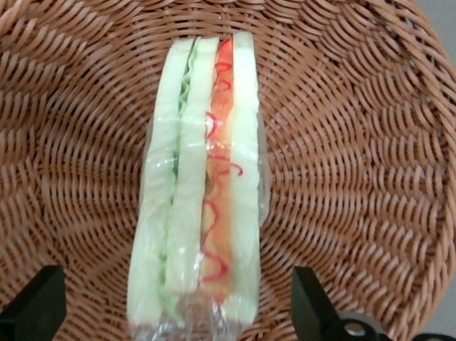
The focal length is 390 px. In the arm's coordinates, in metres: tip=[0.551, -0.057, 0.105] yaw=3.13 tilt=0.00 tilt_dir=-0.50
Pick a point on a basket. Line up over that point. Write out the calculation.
Basket: at (46, 108)
Where the gripper would land: (181, 272)
Gap right in the picture ≈ -0.090 m
Gap up in the picture ≈ 0.065 m
Picture right, in the arm's axes = (cos(yaw), sin(yaw)) = (cos(3.13), sin(3.13)) = (-1.000, 0.012)
Picture up, in the arm's axes = (-sin(yaw), cos(yaw)) = (-0.012, -1.000)
Move = gap right × picture right + gap up × picture up = -0.090 × (-1.000, 0.012) + 0.065 × (-0.012, -1.000) = (0.089, -0.066) m
New position = tip + move = (0.551, -0.057) + (0.089, -0.066) = (0.640, -0.123) m
Distance to move = √(0.089² + (-0.066)²) = 0.111 m
Already lined up (within 0.02 m)? 0.111 ≥ 0.02, so no
